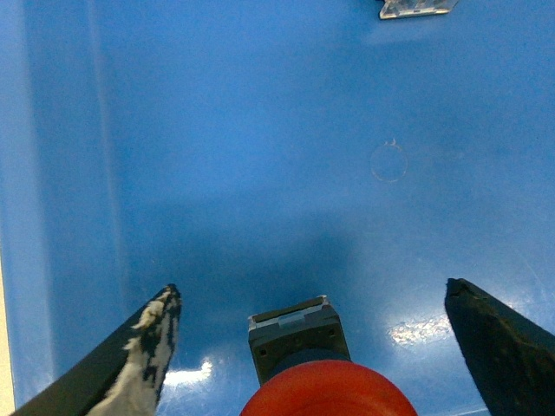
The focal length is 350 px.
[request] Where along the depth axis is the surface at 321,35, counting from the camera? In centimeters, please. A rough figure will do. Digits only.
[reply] 15
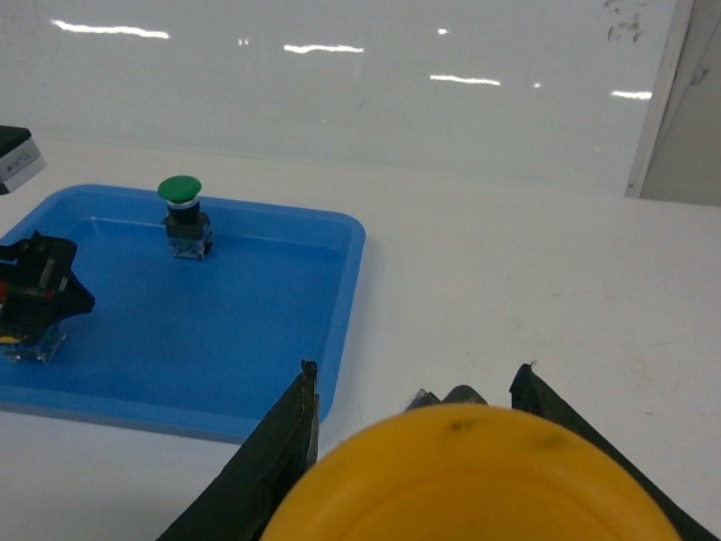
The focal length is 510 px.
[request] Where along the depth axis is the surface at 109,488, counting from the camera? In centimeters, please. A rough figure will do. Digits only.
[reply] 33
